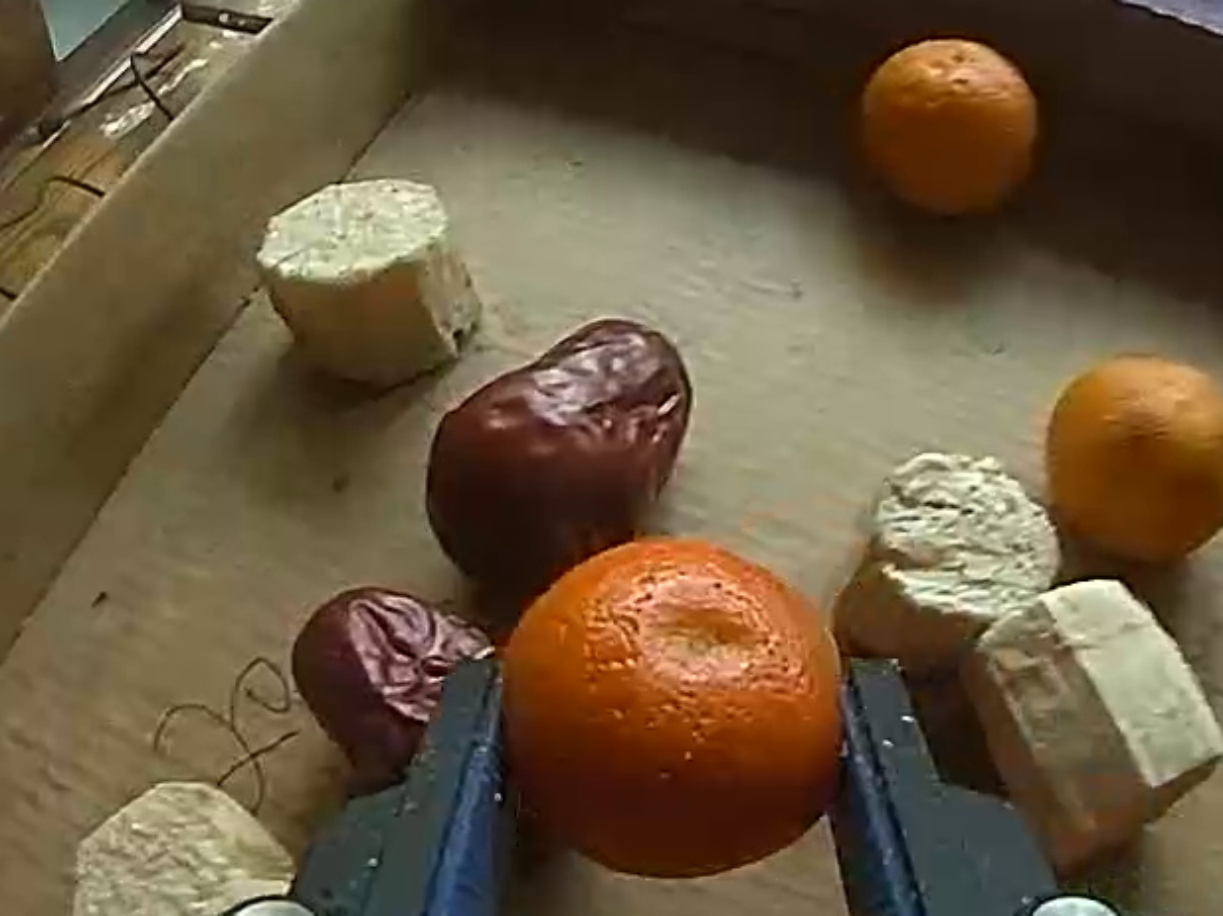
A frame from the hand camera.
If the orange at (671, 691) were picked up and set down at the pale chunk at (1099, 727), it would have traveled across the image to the right.
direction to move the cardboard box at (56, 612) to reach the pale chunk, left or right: right
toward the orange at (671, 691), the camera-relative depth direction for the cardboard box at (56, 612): closer
